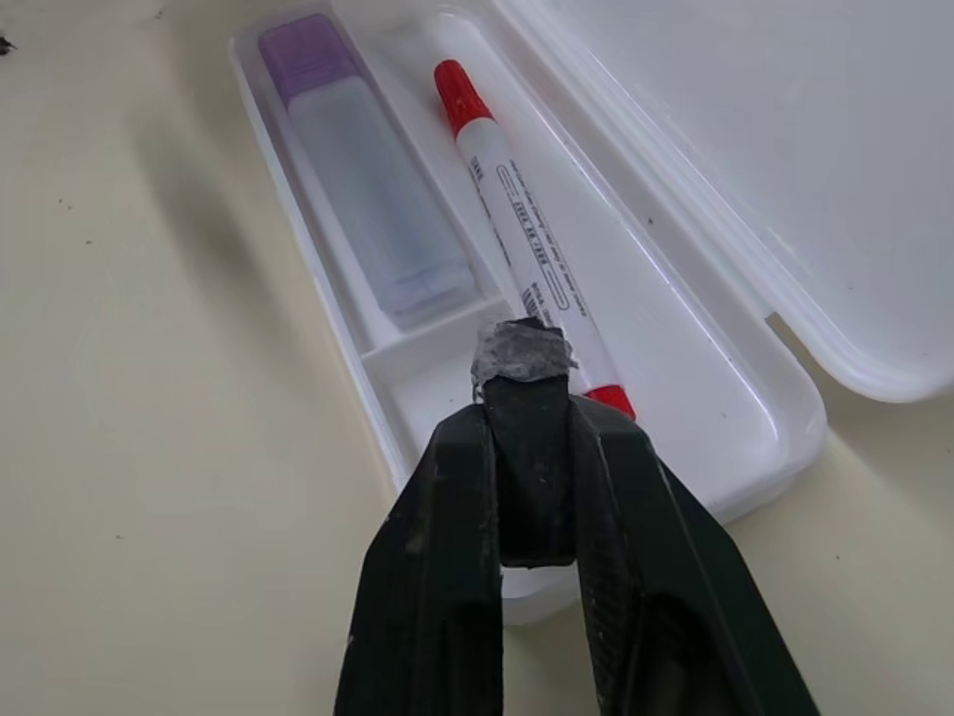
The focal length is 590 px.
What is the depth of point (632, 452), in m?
0.08
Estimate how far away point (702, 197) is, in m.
0.16
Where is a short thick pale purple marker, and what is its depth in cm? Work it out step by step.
Position in the image: (359, 185)
Endpoints: (324, 189), (407, 147)
Span in the image = sqrt((407 - 324)^2 + (189 - 147)^2) = 93 px
True span: about 2.9 cm
Distance = focal length * true span / span in the image = 590 * 2.9 / 93 = 18.4 cm
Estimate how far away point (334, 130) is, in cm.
18.2
